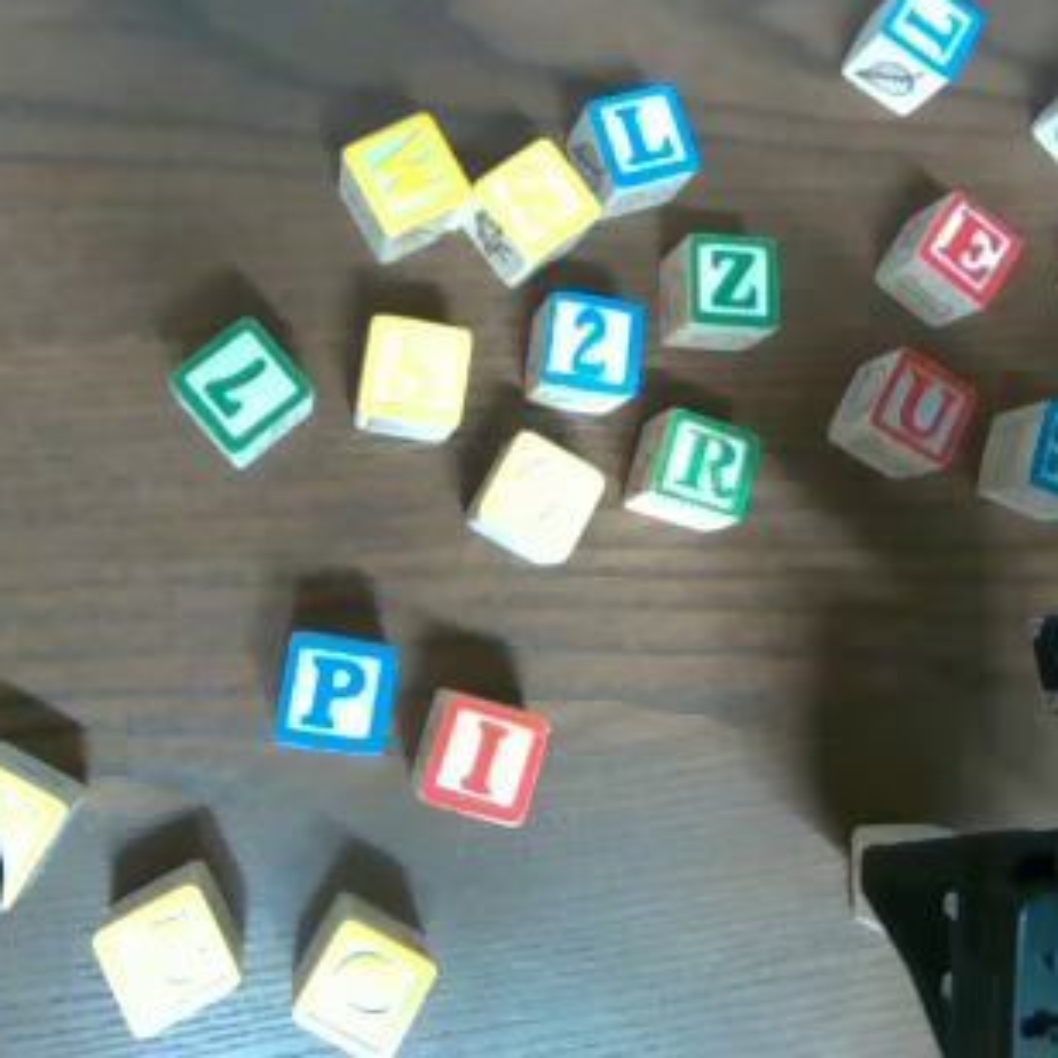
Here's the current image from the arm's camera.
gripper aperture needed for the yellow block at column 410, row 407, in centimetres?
Around 3.1 cm, I'd say.
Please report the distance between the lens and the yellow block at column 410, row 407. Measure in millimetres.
That's 327 mm.
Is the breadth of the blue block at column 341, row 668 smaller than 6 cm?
yes
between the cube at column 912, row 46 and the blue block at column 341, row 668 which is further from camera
The cube is farther.
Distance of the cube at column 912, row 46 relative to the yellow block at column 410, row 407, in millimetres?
That's roughly 214 mm.
